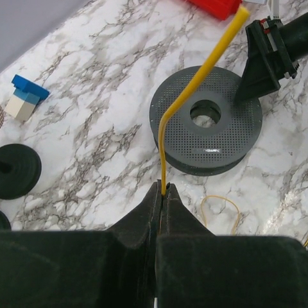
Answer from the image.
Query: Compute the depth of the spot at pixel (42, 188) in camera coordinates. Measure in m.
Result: Estimated at 0.497 m.
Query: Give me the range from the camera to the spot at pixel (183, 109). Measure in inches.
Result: The camera is 17.6 in from the spot at pixel (183, 109).
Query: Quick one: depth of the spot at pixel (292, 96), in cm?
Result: The camera is 50.4 cm from the spot at pixel (292, 96).
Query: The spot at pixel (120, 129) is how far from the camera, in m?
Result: Its depth is about 0.520 m.
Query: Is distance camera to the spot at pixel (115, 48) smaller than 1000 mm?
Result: yes
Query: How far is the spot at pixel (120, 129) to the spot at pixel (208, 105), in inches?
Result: Just about 7.2 in.
